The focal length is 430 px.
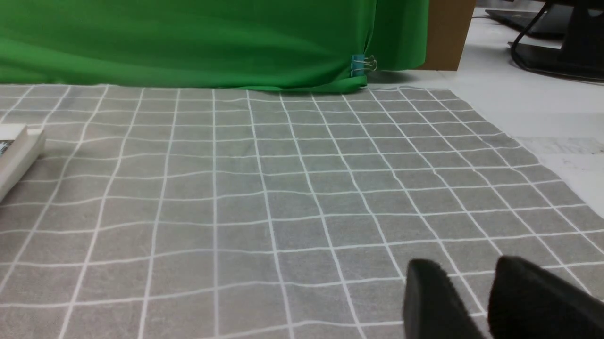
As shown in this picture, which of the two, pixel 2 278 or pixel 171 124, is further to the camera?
pixel 171 124

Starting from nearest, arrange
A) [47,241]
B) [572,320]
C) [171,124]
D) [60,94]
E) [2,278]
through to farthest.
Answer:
[572,320] < [2,278] < [47,241] < [171,124] < [60,94]

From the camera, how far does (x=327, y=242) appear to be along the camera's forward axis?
34.9 centimetres

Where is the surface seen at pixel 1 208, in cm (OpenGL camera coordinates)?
(-25.9, -2.6, -35.9)

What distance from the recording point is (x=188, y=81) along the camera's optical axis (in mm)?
612

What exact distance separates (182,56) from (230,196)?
298mm

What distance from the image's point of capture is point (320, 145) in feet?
1.595

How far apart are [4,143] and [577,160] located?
0.583 m

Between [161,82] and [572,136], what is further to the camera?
[161,82]

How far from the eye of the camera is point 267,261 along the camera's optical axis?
0.328 metres

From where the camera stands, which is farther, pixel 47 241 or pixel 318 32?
pixel 318 32

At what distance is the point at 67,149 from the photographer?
444 millimetres

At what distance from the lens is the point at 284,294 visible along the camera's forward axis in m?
0.301

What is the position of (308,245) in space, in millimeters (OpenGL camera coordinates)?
(-2, -55, -345)

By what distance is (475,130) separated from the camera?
0.539 metres

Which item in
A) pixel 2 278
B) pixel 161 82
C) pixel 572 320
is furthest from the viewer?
pixel 161 82

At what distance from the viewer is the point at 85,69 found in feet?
1.954

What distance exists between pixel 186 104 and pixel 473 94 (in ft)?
1.354

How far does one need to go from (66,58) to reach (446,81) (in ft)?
1.825

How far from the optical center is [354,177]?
0.432 metres

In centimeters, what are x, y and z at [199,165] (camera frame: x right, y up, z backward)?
(-11.3, 1.2, -43.5)

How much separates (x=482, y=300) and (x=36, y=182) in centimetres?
39.2

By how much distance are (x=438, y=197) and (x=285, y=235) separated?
0.157 m
